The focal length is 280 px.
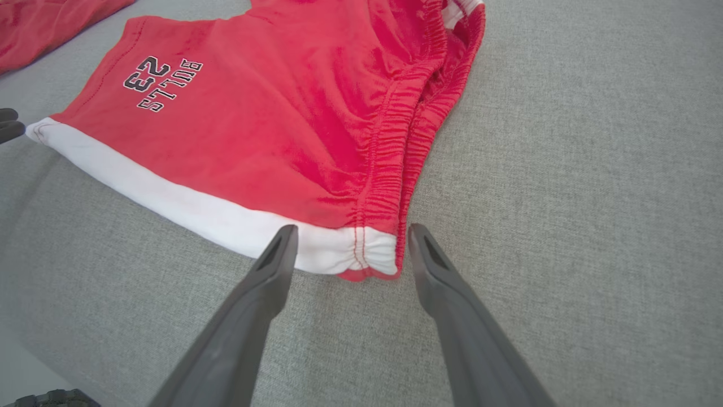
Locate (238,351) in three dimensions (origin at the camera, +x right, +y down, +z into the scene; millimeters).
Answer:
(-27, 34, 62)

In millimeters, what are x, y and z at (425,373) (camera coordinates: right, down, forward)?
(27, 70, 113)

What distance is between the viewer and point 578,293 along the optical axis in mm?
115

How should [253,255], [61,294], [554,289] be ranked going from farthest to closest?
[61,294], [253,255], [554,289]

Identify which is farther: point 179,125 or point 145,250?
point 179,125

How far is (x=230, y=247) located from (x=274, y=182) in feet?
0.136

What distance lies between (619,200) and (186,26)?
32.8 centimetres

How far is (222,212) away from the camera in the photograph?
0.483 feet

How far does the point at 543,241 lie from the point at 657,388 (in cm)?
6.6

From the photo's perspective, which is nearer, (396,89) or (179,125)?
(396,89)

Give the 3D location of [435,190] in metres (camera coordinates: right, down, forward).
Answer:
(0.039, -0.006, 0.144)

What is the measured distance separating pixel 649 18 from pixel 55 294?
46.0 centimetres

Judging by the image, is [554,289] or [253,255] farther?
[253,255]

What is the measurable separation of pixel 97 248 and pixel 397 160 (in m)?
0.192

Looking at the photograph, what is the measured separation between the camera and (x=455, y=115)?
163 millimetres

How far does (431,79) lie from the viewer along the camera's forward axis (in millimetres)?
169

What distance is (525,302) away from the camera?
0.117 m

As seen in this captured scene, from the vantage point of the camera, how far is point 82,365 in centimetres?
14.2

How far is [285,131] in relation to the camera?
6.30 inches

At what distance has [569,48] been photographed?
0.182 meters

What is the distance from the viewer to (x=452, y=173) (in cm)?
14.6

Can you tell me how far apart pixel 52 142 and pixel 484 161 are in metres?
0.297

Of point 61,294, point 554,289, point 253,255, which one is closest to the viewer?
point 554,289
